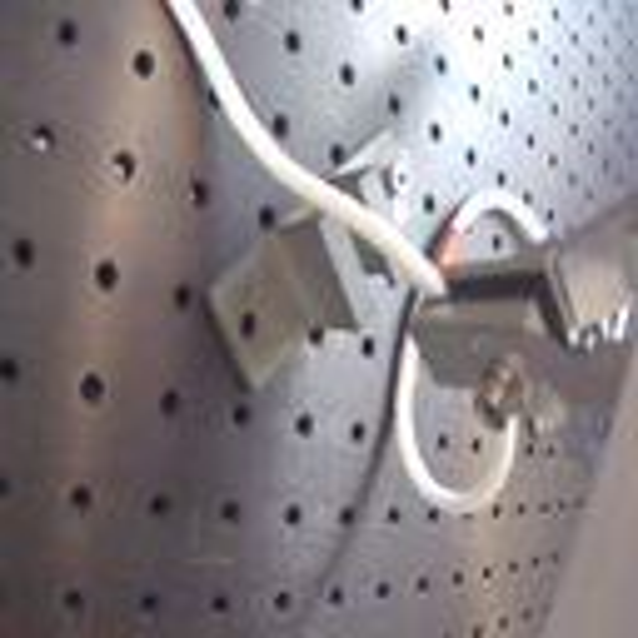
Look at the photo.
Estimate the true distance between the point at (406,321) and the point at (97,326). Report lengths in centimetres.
11.7 centimetres
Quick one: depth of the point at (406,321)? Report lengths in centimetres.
20.4 centimetres
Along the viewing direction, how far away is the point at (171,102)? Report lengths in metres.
0.146 metres
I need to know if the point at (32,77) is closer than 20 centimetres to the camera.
yes
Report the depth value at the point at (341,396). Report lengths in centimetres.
18.6 centimetres
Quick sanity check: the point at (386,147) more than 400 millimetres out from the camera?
no
